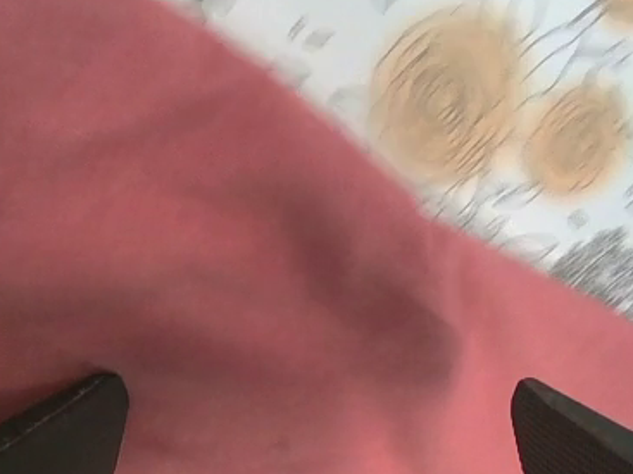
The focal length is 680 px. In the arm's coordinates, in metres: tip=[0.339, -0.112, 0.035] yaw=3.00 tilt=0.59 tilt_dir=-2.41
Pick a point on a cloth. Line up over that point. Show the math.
Cloth: pixel (47, 188)
Where the gripper would land: (287, 359)
Error right in the picture ≈ -0.047 m
Error up in the picture ≈ 0.048 m
Picture right, in the arm's axes = (cos(yaw), sin(yaw)) = (cos(3.00), sin(3.00)) = (-0.990, 0.141)
Picture up, in the arm's axes = (-sin(yaw), cos(yaw)) = (-0.141, -0.990)
Move = error right × picture right + error up × picture up = -0.047 × (-0.990, 0.141) + 0.048 × (-0.141, -0.990) = (0.040, -0.054) m
Target = tip + move = (0.339, -0.112) + (0.040, -0.054) = (0.379, -0.166) m
Length of the move = √(0.040² + (-0.054)²) = 0.067 m
Lined up before moving (within 0.02 m)? 0.067 ≥ 0.02, so no
